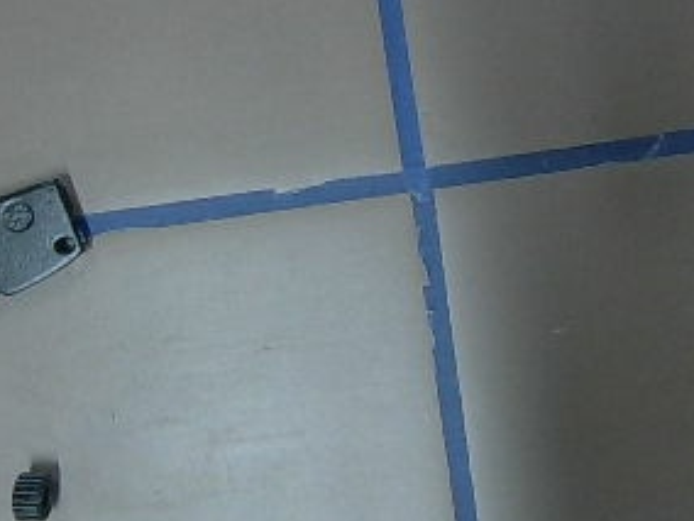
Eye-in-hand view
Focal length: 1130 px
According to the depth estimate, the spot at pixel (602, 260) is 49 centimeters from the camera.
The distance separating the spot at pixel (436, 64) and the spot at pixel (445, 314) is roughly 11 centimeters.
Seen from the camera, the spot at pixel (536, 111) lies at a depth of 49 centimeters.
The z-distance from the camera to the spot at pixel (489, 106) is 49 centimeters.
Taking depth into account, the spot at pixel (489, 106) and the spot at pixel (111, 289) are 19 centimeters apart.
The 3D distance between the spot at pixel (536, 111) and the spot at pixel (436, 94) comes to 4 centimeters.
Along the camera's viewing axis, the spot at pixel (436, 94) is 49 centimeters out.
